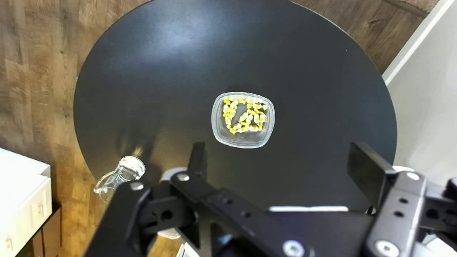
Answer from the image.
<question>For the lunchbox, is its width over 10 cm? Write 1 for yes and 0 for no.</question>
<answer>1</answer>
